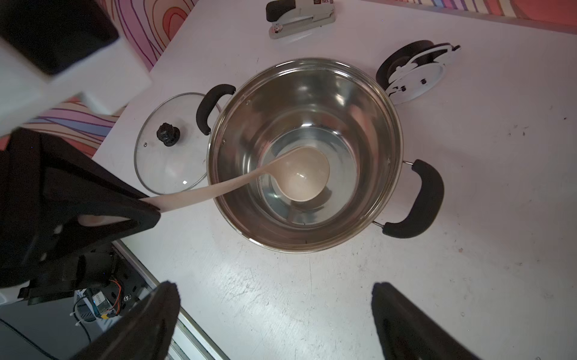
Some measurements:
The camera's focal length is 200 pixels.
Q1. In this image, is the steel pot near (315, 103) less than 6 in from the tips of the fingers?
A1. nope

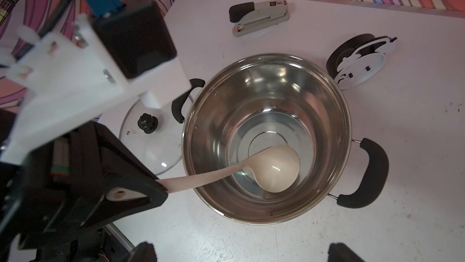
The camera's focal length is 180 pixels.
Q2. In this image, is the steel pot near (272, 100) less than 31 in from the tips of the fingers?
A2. yep

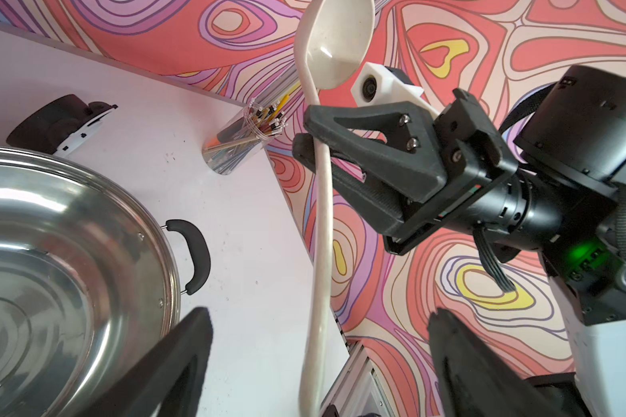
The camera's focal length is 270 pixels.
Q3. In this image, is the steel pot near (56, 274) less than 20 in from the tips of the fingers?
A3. yep

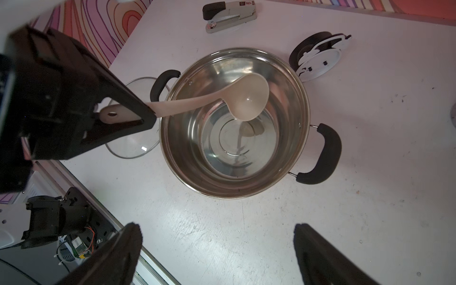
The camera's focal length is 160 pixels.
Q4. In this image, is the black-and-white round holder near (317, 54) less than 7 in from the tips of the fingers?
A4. nope

